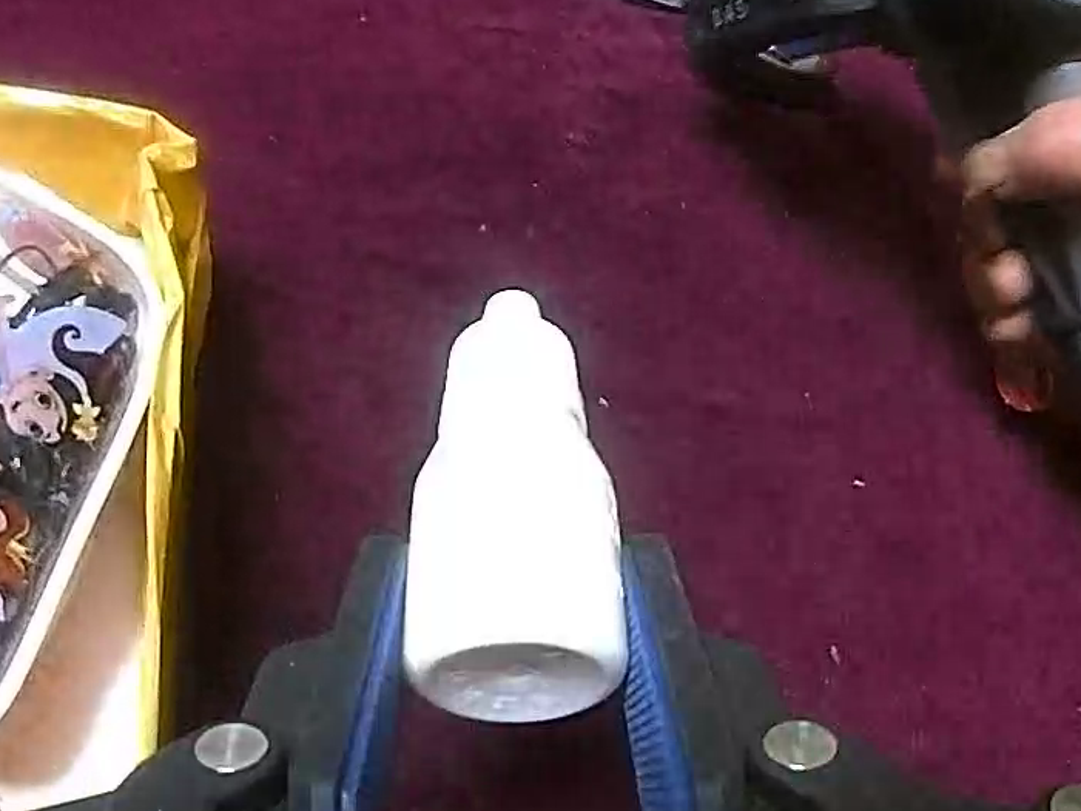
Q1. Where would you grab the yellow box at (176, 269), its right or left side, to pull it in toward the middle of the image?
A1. Right.

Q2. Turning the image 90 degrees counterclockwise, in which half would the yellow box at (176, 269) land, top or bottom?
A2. Bottom.

